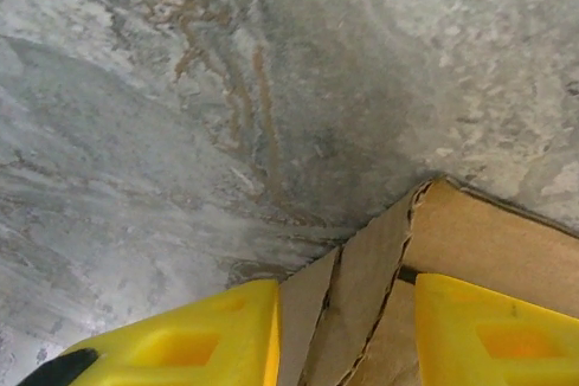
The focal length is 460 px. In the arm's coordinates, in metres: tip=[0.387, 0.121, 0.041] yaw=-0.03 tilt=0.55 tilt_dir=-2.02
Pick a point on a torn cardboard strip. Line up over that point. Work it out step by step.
Torn cardboard strip: pixel (351, 325)
Where the gripper would land: (372, 191)
Gap right in the image: about 0.001 m
Gap up in the image: about -0.018 m
Image right, in the arm's axes = (cos(yaw), sin(yaw)) = (cos(-0.03), sin(-0.03)) = (1.000, -0.030)
Image up, in the arm's axes = (-sin(yaw), cos(yaw)) = (0.030, 1.000)
Move = gap right * image right + gap up * image up = 0.001 * (1.000, -0.030) + (-0.018) * (0.030, 1.000) = (0.000, -0.018) m
New position = tip + move = (0.387, 0.121) + (0.000, -0.018) = (0.387, 0.103) m
Length of the move = sqrt(0.000^2 + (-0.018)^2) = 0.018 m
Already lined up (within 0.02 m)? 0.018 < 0.02, so yes
